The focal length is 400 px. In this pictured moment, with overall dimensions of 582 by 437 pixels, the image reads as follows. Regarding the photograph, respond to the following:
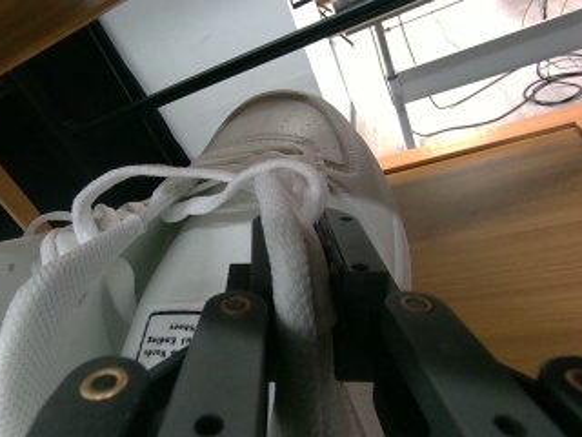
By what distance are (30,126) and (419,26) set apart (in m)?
1.481

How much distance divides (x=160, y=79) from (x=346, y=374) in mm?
1759

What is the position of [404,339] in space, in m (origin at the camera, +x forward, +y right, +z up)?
(0.064, 0.018, -0.019)

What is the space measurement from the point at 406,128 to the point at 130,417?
5.977 ft

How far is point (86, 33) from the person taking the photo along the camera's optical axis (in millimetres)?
1482

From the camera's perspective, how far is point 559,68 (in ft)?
6.360

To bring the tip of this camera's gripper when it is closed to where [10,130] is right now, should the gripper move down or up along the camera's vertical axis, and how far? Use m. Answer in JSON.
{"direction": "up", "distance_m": 0.289}

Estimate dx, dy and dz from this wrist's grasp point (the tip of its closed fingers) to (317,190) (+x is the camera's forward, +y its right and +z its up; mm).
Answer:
(2, 5, 15)

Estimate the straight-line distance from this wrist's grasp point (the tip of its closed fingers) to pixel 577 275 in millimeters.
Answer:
136

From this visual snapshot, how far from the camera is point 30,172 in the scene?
4.113ft

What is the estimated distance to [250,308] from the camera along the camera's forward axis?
0.072 metres

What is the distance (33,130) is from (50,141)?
0.058 meters

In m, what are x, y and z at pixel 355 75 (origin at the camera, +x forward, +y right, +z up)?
(2.845, 0.457, 1.020)

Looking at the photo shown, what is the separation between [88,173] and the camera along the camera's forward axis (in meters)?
1.421

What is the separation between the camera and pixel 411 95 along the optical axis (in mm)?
1668

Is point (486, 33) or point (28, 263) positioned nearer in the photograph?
point (28, 263)

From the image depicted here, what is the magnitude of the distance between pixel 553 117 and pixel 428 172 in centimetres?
8.4

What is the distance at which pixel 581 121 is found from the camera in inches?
9.79

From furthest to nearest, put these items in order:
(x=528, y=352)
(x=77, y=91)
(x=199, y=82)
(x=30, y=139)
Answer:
1. (x=77, y=91)
2. (x=30, y=139)
3. (x=199, y=82)
4. (x=528, y=352)

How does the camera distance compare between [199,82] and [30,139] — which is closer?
[199,82]

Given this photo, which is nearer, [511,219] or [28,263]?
[28,263]

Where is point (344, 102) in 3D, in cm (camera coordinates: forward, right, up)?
(213.6, 28.5, 61.9)

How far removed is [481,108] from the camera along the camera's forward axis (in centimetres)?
190.2

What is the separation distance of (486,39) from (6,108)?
1768mm

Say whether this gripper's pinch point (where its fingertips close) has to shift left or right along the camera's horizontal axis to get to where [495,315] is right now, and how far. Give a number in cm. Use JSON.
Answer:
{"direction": "right", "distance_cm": 8.6}

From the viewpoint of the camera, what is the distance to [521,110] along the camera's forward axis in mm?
1794

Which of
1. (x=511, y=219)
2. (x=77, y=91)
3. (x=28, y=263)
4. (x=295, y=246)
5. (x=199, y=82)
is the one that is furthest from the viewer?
(x=77, y=91)
